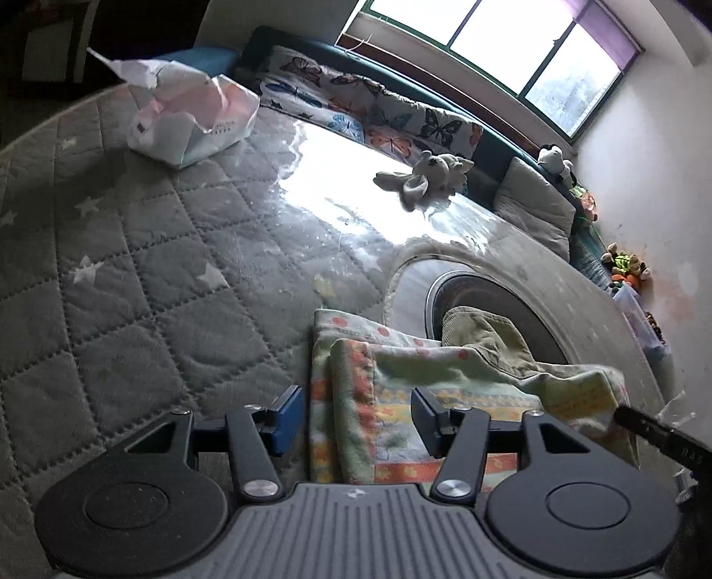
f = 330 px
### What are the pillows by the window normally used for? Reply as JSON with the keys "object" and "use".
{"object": "pillow", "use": "resting or supporting the head or back"}

### Pixel x=103, y=367 or the plush toy at x=422, y=178: which one is nearer the camera?
Pixel x=103, y=367.

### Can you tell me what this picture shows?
A black gripper reaches toward a folded, colourful patterned cloth, with a pale packet, soft toys and cushions farther back near a window.

### What distance separates the grey pillow at x=533, y=214 from the camera?
1712 millimetres.

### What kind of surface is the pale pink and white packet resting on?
A grey quilted cover with stars

### Is the point at x=400, y=401 nearer to the camera than the tissue pack at x=192, y=116, or the other way round?
The point at x=400, y=401.

